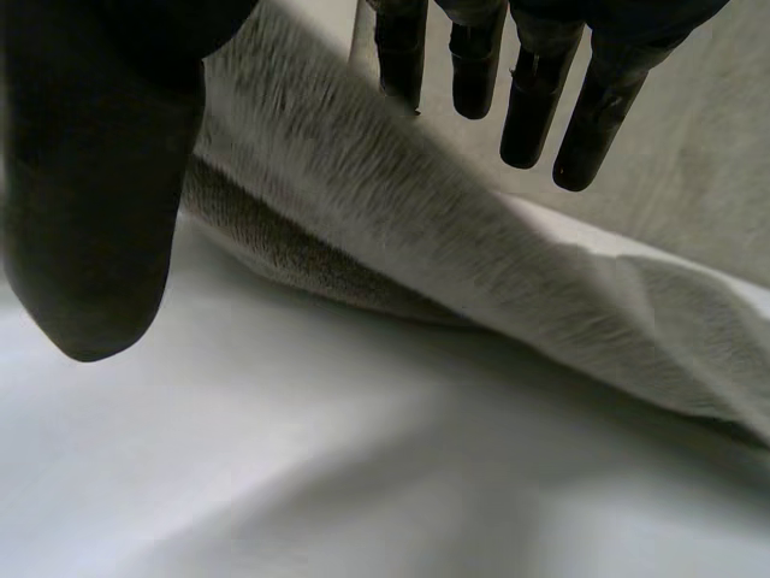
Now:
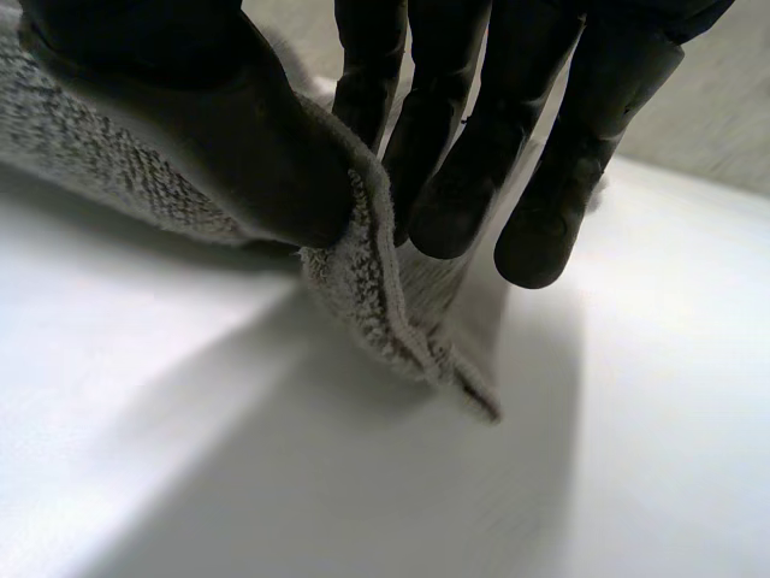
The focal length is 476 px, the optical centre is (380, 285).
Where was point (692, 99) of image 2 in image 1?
out of view
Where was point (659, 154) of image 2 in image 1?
out of view
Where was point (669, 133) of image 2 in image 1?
out of view
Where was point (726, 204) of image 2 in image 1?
out of view
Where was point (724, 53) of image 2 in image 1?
out of view
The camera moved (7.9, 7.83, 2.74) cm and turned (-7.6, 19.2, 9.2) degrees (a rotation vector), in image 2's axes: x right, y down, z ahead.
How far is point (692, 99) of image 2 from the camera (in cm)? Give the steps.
Same point in image 1: out of view, so can't triangulate
Estimated depth ≈ 50.9 cm
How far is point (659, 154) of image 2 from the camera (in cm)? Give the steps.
Same point in image 1: out of view, so can't triangulate
Estimated depth ≈ 54.0 cm
